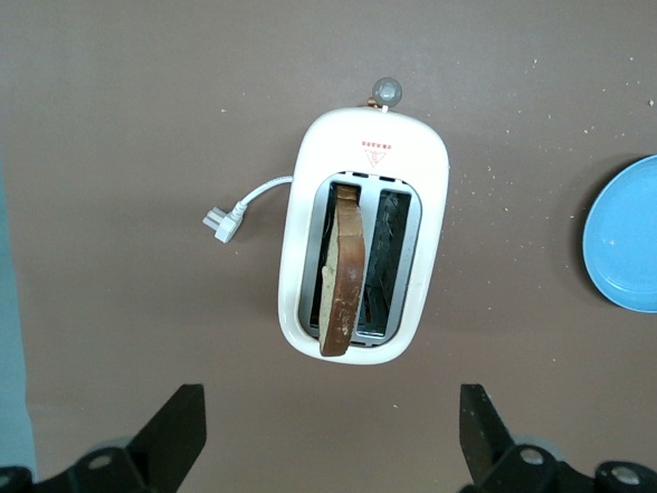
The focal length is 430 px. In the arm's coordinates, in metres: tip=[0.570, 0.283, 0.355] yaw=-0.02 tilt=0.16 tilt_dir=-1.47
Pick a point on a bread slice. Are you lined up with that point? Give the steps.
Bread slice: at (343, 269)
Going straight down, the gripper lands at: (341, 277)
Error right in the image: about 0.002 m
Error up in the image: about 0.005 m
Image right, in the arm's axes = (cos(yaw), sin(yaw)) = (cos(-0.02), sin(-0.02)) = (1.000, -0.020)
Image up, in the arm's axes = (-sin(yaw), cos(yaw)) = (0.020, 1.000)
Move = error right * image right + error up * image up = 0.002 * (1.000, -0.020) + 0.005 * (0.020, 1.000) = (0.002, 0.005) m
Target = tip + move = (0.570, 0.283) + (0.002, 0.005) = (0.572, 0.288) m
Distance to move = sqrt(0.002^2 + 0.005^2) = 0.005 m
Lined up (within 0.02 m)? 0.005 < 0.02, so yes
